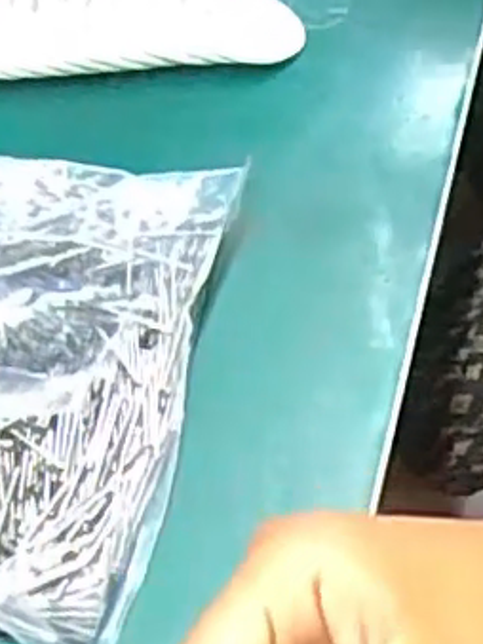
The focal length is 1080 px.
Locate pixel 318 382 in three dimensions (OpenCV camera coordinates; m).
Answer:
(0.026, 0.021, 0.370)

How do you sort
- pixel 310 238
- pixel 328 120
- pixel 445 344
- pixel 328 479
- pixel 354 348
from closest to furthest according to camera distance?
pixel 328 479, pixel 354 348, pixel 310 238, pixel 328 120, pixel 445 344

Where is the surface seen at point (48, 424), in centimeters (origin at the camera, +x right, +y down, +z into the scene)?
(-6.1, 3.2, 33.7)

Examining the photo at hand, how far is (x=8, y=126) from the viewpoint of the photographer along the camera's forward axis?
48.3cm

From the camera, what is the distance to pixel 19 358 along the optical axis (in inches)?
13.49

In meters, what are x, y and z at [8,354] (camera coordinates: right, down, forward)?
(-0.075, 0.010, 0.341)

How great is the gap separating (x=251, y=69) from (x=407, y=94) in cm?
7.2

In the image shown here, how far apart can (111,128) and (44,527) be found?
22.3 centimetres

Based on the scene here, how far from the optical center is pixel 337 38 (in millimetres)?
515

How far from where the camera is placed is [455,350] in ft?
2.289

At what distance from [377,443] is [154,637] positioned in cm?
9.5

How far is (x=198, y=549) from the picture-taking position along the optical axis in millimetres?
319

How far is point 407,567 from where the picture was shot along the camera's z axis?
226 millimetres

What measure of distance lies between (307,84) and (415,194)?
0.279 ft

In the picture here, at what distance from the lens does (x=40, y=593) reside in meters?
0.295

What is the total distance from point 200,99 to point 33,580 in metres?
0.258

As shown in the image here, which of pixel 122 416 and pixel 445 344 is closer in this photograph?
pixel 122 416

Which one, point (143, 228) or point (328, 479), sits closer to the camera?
point (328, 479)

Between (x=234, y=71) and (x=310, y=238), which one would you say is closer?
(x=310, y=238)

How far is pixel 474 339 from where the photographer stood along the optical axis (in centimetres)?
69.4

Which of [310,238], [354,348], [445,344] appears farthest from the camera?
[445,344]

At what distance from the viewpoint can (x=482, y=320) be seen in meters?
0.698

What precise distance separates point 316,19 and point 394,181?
130 millimetres
